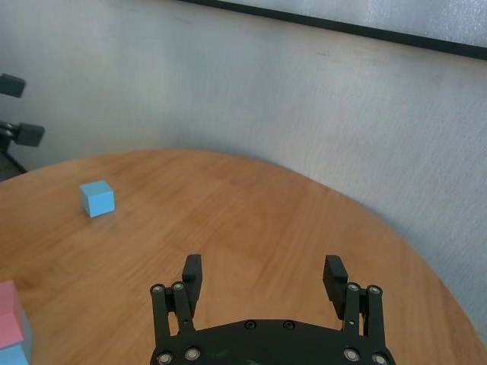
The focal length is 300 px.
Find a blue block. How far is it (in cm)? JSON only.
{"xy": [97, 194], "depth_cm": 35.8}
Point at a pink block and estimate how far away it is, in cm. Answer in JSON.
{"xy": [12, 332], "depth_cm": 19.5}
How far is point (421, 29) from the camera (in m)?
0.354
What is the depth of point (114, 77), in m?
0.821
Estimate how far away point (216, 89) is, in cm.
60.9
